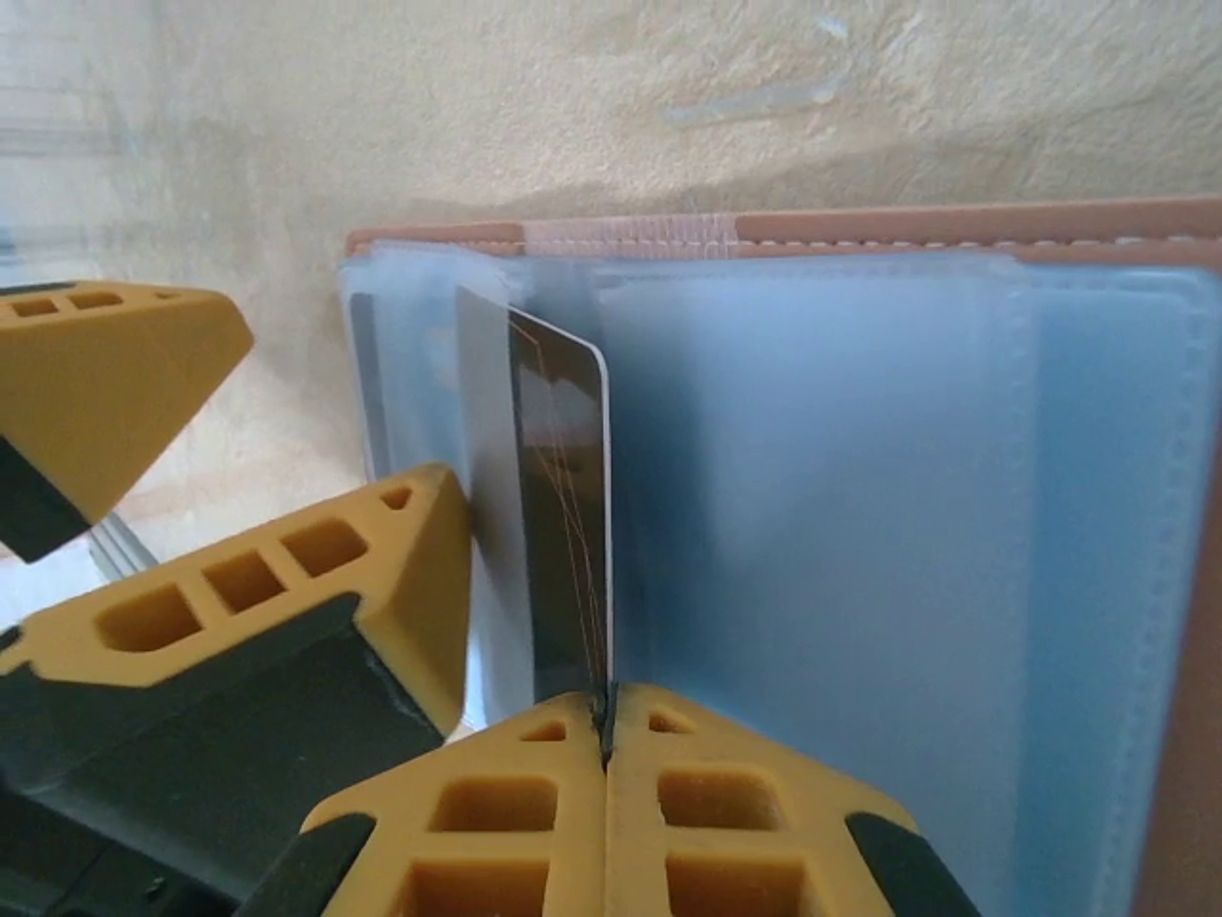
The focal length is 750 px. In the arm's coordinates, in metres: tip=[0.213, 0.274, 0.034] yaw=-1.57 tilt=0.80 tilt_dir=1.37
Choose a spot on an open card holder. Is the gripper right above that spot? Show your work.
Open card holder: pixel (860, 537)
Spot straight below the gripper: (715, 659)
Gap right in the picture ≈ 0.020 m
Gap up in the picture ≈ 0.026 m
Picture right, in the arm's axes = (cos(yaw), sin(yaw)) = (cos(-1.57), sin(-1.57)) = (0.001, -1.000)
Picture up, in the arm's axes = (-sin(yaw), cos(yaw)) = (1.000, 0.001)
Move = gap right × picture right + gap up × picture up = 0.020 × (0.001, -1.000) + 0.026 × (1.000, 0.001) = (0.026, -0.020) m
Goal = tip + move = (0.213, 0.274) + (0.026, -0.020) = (0.239, 0.254) m
Length of the move = √(0.026² + (-0.020)²) = 0.033 m
Lined up (within 0.02 m)? 0.033 ≥ 0.02, so no
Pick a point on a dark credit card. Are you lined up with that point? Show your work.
Dark credit card: pixel (569, 497)
Spot straight below the gripper: (715, 659)
Gap right in the picture ≈ -0.018 m
Gap up in the picture ≈ 0.023 m
Picture right, in the arm's axes = (cos(yaw), sin(yaw)) = (cos(-1.57), sin(-1.57)) = (0.001, -1.000)
Picture up, in the arm's axes = (-sin(yaw), cos(yaw)) = (1.000, 0.001)
Move = gap right × picture right + gap up × picture up = -0.018 × (0.001, -1.000) + 0.023 × (1.000, 0.001) = (0.023, 0.018) m
Goal = tip + move = (0.213, 0.274) + (0.023, 0.018) = (0.236, 0.292) m
Length of the move = √(0.023² + 0.018²) = 0.029 m
Lined up (within 0.02 m)? 0.029 ≥ 0.02, so no
